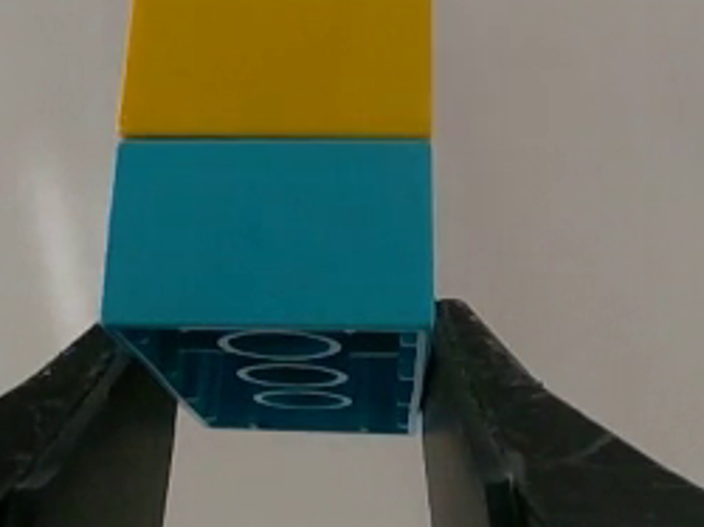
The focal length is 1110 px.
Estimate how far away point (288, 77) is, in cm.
11.1
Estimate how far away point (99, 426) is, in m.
0.100
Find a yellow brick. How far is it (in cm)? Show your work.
Pixel: (237, 49)
Opposite edges: (130, 45), (429, 45)
Size in the image = 429 - 130 = 299 px
True size ≈ 3.0 cm
Depth = focal length * true size / size in the image = 1110 * 3.0 / 299 = 11.1 cm
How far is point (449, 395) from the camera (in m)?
0.109
